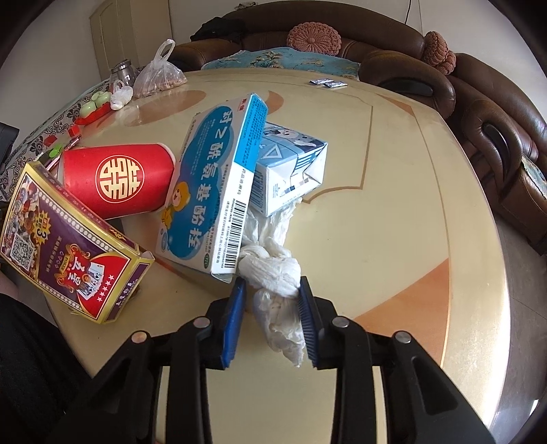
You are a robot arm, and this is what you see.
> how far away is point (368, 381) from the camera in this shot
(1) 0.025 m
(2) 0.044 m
2
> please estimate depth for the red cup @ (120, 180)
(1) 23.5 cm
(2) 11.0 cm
2
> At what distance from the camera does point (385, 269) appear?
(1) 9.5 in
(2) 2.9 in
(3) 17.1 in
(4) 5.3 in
4
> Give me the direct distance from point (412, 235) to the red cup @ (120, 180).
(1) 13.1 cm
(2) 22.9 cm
2
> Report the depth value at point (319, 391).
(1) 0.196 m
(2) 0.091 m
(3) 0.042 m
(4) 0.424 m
2
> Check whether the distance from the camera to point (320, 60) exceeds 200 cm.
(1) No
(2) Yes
1
